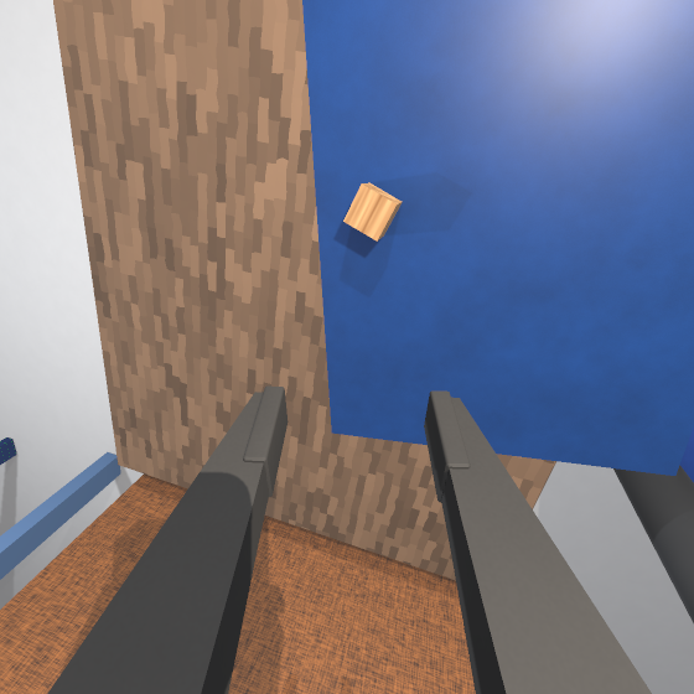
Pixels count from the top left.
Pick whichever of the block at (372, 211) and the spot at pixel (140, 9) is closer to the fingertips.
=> block at (372, 211)
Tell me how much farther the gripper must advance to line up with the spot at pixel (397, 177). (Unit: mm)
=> 289
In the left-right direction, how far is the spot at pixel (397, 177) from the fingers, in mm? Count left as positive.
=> -33
